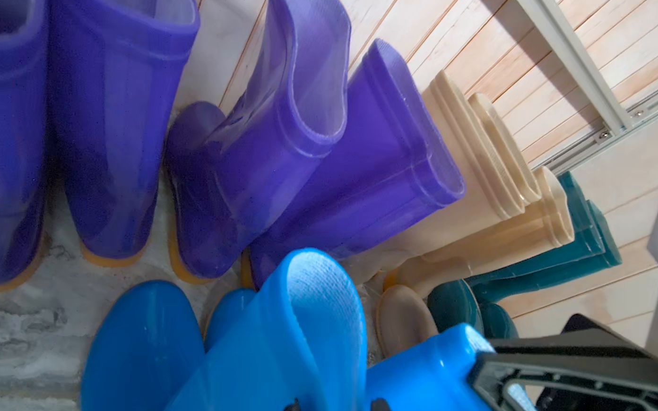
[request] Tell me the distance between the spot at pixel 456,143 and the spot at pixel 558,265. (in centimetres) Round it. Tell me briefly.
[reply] Somewhere around 34 cm.
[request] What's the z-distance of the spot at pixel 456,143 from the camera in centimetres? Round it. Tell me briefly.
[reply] 32 cm.
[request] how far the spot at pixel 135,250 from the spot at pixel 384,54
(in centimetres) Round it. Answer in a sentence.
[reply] My estimate is 27 cm.
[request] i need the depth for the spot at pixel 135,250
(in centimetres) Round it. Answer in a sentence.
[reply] The camera is 30 cm from the spot at pixel 135,250.
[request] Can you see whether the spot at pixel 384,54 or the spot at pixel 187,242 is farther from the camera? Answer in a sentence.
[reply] I'd go with the spot at pixel 187,242.
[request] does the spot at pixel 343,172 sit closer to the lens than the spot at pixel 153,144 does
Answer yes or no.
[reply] no
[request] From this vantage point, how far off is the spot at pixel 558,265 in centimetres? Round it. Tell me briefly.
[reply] Approximately 51 cm.
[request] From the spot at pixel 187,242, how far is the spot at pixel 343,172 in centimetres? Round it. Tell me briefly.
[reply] Close to 17 cm.
